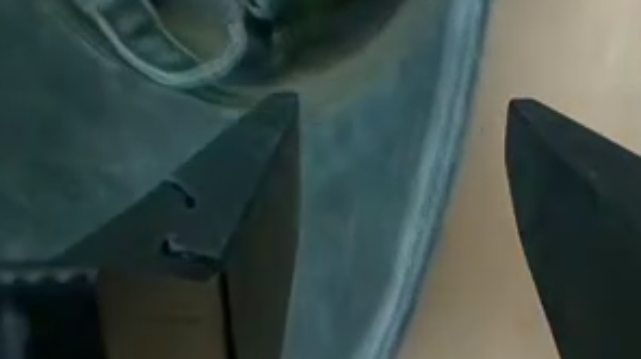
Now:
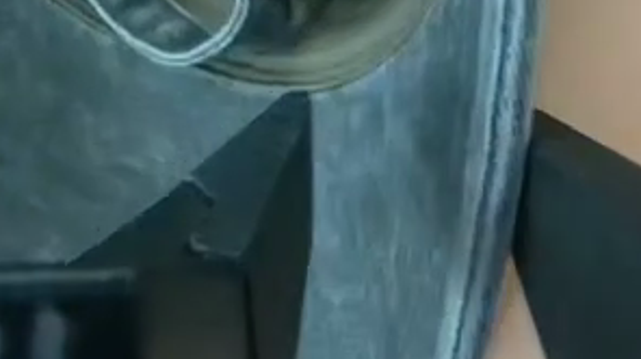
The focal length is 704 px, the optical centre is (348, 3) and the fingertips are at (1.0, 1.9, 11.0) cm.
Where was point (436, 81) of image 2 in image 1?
[401, 100]
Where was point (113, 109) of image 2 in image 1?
[106, 123]
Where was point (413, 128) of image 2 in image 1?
[379, 135]
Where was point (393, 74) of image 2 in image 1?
[364, 95]
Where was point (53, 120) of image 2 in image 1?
[51, 127]
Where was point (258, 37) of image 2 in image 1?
[244, 70]
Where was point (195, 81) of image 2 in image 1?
[182, 104]
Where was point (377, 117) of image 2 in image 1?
[347, 128]
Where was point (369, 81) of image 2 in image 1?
[341, 101]
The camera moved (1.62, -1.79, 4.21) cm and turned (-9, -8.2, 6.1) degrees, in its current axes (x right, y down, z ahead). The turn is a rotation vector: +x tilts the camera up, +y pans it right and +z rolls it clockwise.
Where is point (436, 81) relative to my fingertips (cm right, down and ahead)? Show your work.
Same point in image 1: (401, 100)
Lens distortion: small
With the camera's turn undone = (401, 100) rotated by (9, 8.2, -6.1) degrees = (508, -22)
Parallax in y = -22 − 81 = -103 px
Pixels from centre = -22 − 3 = -25 px
Depth = (focal length × move down − pixels from centre × move ahead) / parallax = (704 × (-1.79) − (-25) × 4.21) / (-103) = (-1260.16 − (-105.25)) / (-103) = -1154.91 / (-103) = 11.2 cm
Right of the camera = (x − centre x) × depth / focal length = (436 − 348) × 11.2 / 704 = 1.4 cm
Down from the camera = (y − centre y) × depth / focal length = (81 − 3) × 11.2 / 704 = 1.2 cm
Offset = (right, down, depth) − fingertips = (1.4, 1.2, 11.2) − (1.0, 1.9, 11.0) = (0.4, -0.7, 0.2) cm
Between the fingers? maybe
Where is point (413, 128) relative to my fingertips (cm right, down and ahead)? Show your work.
Same point in image 1: (379, 135)
Lens distortion: small
With the camera's turn undone = (379, 135) rotated by (9, 8.2, -6.1) degrees = (488, 15)
Parallax in y = 15 − 128 = -113 px
Pixels from centre = 15 − 3 = 12 px
Depth = (focal length × move down − pixels from centre × move ahead) / parallax = (704 × (-1.79) − 12 × 4.21) / (-113) = (-1260.16 − 50.52) / (-113) = -1310.68 / (-113) = 11.6 cm
Right of the camera = (x − centre x) × depth / focal length = (413 − 348) × 11.6 / 704 = 1.1 cm
Down from the camera = (y − centre y) × depth / focal length = (128 − 3) × 11.6 / 704 = 2.1 cm
Offset = (right, down, depth) − fingertips = (1.1, 2.1, 11.6) − (1.0, 1.9, 11.0) = (0.1, 0.2, 0.6) cm
Between the fingers? maybe
